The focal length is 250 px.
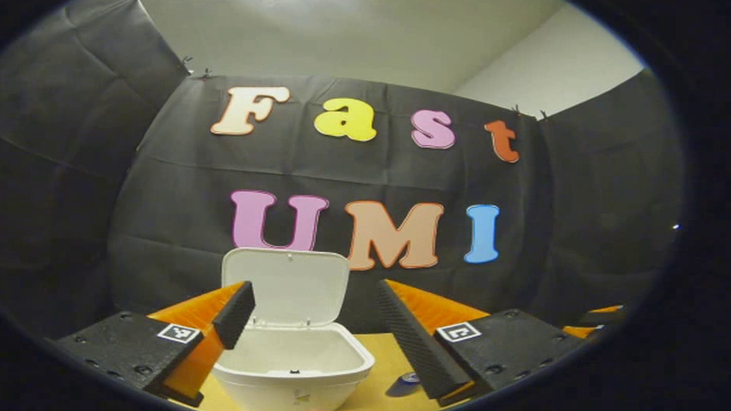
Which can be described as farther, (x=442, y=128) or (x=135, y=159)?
(x=442, y=128)

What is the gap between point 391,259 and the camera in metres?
0.783

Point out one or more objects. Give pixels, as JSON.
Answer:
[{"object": "pop can", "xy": [410, 378]}, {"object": "white desktop bin", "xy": [294, 364]}]

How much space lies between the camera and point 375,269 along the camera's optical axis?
771 millimetres

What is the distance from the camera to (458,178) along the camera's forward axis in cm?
87.9

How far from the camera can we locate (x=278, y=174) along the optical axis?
29.63 inches

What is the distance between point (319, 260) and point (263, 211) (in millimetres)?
434

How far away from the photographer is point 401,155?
2.843 ft

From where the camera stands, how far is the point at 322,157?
0.807m

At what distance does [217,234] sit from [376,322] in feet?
2.045

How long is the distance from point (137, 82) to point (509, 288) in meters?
1.665

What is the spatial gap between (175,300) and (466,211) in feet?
3.554

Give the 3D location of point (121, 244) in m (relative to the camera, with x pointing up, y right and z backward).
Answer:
(-0.191, -0.828, -0.517)

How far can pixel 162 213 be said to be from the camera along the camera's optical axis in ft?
1.993

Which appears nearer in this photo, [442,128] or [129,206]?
[129,206]

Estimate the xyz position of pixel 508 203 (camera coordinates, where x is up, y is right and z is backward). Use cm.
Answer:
(-0.7, 59.8, -88.9)

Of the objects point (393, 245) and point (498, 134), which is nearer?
point (393, 245)

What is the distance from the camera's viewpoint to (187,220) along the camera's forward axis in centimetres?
64.0
